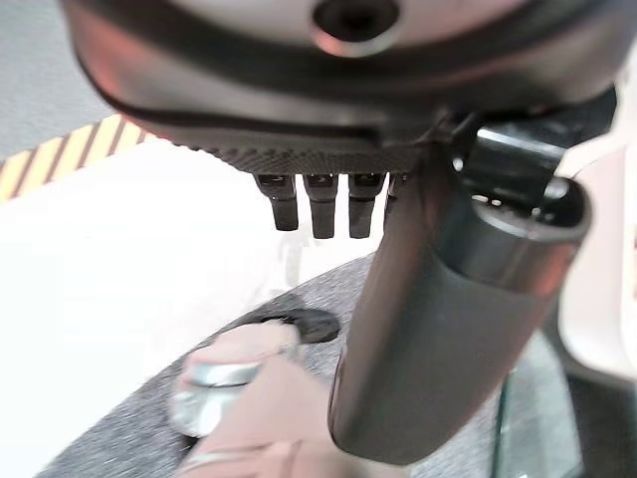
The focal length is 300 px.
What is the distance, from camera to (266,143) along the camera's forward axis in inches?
2.42

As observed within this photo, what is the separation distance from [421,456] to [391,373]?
3.6 cm

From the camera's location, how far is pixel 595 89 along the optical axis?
0.05 metres

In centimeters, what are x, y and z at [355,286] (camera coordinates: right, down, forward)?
(4.6, 7.6, 63.7)

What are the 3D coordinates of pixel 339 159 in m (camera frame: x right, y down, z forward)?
(0.001, -0.022, 0.073)

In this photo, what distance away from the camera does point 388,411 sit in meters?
0.08

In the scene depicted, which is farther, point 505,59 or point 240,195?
point 240,195

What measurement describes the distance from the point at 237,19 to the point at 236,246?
590 mm

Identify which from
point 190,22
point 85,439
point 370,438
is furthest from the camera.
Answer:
point 85,439

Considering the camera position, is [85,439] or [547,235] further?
[85,439]

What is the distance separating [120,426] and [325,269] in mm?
447

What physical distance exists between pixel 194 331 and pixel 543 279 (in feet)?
1.98

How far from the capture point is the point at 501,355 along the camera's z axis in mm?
65

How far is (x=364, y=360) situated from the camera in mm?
82

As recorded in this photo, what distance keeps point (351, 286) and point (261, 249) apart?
8.04 inches

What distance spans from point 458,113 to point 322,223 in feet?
0.42

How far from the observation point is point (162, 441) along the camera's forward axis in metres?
0.51

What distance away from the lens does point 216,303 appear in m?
0.57

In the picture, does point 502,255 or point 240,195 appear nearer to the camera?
point 502,255

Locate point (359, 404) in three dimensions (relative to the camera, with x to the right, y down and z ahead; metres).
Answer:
(0.007, 0.045, 0.087)

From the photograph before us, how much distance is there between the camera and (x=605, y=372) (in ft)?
0.88

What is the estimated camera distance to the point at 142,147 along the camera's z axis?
60.7 cm

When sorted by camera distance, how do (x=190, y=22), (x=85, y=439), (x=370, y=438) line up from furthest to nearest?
1. (x=85, y=439)
2. (x=370, y=438)
3. (x=190, y=22)
